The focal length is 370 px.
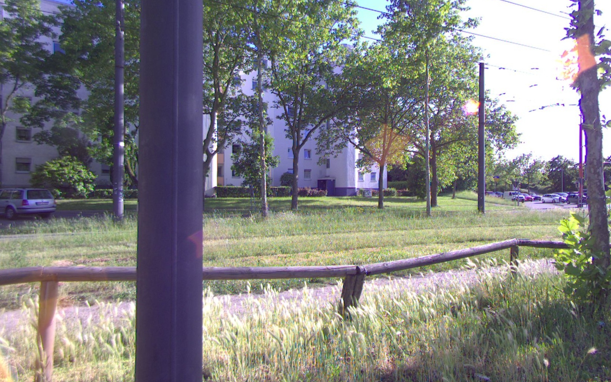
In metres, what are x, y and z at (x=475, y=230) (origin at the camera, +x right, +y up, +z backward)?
(5.25, -1.17, -11.38)

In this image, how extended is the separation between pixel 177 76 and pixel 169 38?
18cm

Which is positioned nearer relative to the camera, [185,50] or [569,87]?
[185,50]

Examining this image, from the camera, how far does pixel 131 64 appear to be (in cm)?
182

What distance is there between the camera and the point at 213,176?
41.5 m

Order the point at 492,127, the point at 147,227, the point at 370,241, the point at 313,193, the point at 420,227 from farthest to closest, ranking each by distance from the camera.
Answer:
the point at 313,193
the point at 492,127
the point at 420,227
the point at 147,227
the point at 370,241

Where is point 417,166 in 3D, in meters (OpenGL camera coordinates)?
(14.67, 3.02, -48.49)

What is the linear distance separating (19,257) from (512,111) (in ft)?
112

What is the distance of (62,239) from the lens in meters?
9.46

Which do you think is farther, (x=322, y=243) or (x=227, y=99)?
(x=227, y=99)

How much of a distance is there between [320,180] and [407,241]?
148 feet

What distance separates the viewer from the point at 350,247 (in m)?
8.76

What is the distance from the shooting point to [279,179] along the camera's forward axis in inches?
1993

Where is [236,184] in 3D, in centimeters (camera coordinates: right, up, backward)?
(-761, 67, -4194)

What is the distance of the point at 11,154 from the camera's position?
116 ft

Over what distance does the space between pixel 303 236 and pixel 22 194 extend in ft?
51.0

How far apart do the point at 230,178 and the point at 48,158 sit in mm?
18358

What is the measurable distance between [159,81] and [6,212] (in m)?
21.0

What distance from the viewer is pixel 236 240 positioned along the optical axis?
347 inches

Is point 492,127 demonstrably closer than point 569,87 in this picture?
No

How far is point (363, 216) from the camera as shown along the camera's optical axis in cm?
1406

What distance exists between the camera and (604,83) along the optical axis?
4.31 meters

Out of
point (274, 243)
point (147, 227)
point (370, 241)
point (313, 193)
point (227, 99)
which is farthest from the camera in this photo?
point (313, 193)
